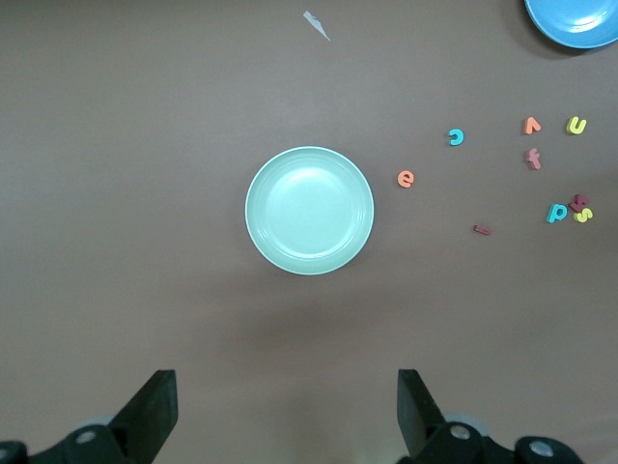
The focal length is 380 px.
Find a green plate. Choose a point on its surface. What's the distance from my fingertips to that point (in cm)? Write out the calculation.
Where the fingertips would meet: at (288, 377), depth ≈ 16.4 cm
Green plate: at (310, 200), depth ≈ 59.1 cm
Forward = object depth − fingertip depth = 59.1 − 16.4 = 42.7 cm
Right of the fingertips ≈ 0.8 cm
Down from the fingertips ≈ -11.8 cm
Distance = √(forward² + right² + down²) = √(42.7² + 0.8² + (-11.8)²) = 44.3 cm
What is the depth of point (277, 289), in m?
0.618
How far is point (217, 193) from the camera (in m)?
0.592
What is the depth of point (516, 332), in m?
0.638
